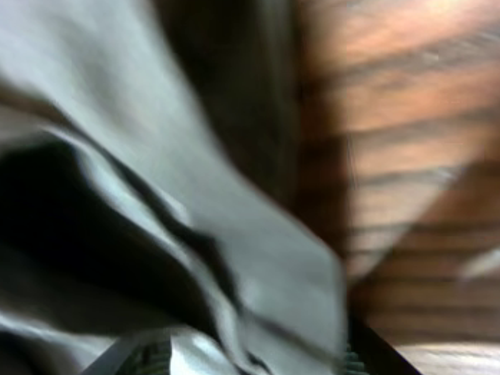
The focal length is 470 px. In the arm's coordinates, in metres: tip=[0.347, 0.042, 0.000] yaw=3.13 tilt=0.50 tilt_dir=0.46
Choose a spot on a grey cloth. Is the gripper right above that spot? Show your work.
Grey cloth: at (65, 42)
Spot straight below the gripper: (250, 341)
Error right in the picture ≈ -0.035 m
Error up in the picture ≈ 0.057 m
Picture right, in the arm's axes = (cos(yaw), sin(yaw)) = (cos(3.13), sin(3.13)) = (-1.000, 0.012)
Picture up, in the arm's axes = (-sin(yaw), cos(yaw)) = (-0.012, -1.000)
Move = error right × picture right + error up × picture up = -0.035 × (-1.000, 0.012) + 0.057 × (-0.012, -1.000) = (0.034, -0.057) m
Target = tip + move = (0.347, 0.042) + (0.034, -0.057) = (0.381, -0.015) m
Distance to move = √(0.034² + (-0.057)²) = 0.066 m
Lined up (within 0.02 m)? 0.066 ≥ 0.02, so no
